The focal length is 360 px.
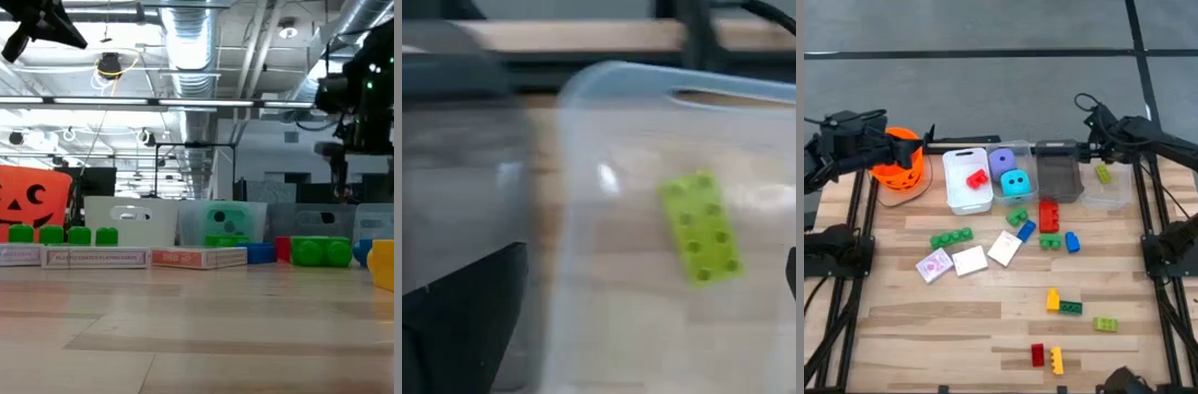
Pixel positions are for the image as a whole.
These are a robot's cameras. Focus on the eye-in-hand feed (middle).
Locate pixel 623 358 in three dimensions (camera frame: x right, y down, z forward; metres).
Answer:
(0.015, 0.098, 0.214)

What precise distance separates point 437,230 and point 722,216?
17.1 centimetres

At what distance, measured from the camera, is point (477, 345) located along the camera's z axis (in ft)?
0.26

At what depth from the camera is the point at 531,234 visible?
0.22 m

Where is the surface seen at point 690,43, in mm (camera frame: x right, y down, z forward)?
(47, -79, 179)

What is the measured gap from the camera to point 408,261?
226mm

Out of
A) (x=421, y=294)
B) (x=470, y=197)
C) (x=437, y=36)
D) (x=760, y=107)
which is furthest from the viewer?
(x=470, y=197)

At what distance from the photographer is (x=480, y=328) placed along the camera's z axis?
0.264 ft

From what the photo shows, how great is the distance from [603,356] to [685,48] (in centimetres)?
18.2

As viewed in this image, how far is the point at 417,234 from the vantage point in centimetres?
22.6

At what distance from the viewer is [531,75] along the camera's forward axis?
0.697ft

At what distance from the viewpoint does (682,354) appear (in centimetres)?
21.1

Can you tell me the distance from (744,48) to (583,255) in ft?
0.51

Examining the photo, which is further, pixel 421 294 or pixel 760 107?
pixel 760 107

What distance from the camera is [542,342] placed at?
0.22m

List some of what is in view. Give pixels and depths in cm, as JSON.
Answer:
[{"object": "lime brick", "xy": [701, 227], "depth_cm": 19.8}]

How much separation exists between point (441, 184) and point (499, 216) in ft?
0.13

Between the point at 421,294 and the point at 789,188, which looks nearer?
the point at 421,294
